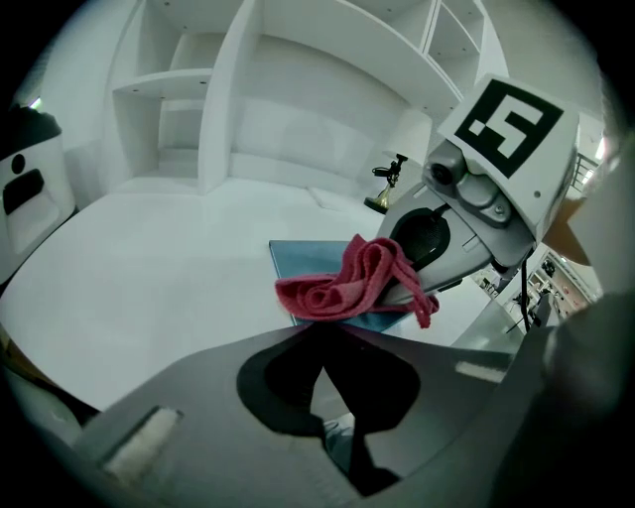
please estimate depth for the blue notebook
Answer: Around 6.8 inches.
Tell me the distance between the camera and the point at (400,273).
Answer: Around 3.6 inches.
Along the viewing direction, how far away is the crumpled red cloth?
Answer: Around 3.9 inches.
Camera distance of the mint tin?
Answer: Not in view.
